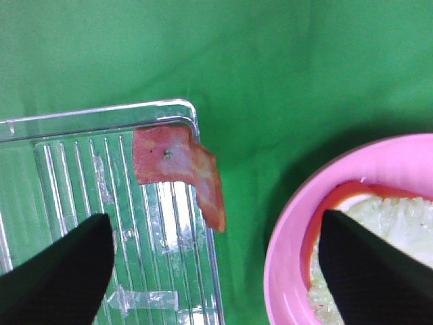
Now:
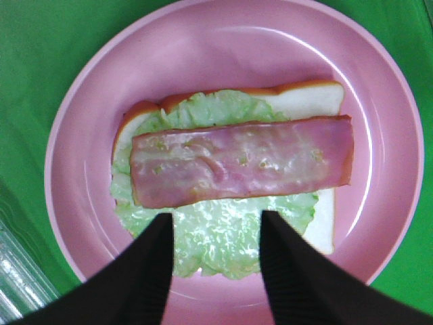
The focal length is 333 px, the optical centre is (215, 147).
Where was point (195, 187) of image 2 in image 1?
hidden
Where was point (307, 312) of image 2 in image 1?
on the gripper
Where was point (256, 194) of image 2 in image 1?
hidden
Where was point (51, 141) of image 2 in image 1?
[301, 191]
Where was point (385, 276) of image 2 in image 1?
out of view
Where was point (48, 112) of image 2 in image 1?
[283, 163]
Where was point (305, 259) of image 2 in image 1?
on the gripper
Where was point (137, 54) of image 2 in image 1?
[381, 151]
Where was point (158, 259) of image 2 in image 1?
on the gripper
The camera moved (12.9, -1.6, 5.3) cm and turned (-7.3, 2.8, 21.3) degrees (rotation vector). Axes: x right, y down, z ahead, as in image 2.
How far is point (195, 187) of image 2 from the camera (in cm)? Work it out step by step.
Same point in image 1: hidden, so can't triangulate
Estimated depth ≈ 18.2 cm
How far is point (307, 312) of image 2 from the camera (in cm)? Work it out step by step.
Same point in image 1: it moves with the camera, so can't triangulate
Estimated depth ≈ 7.0 cm
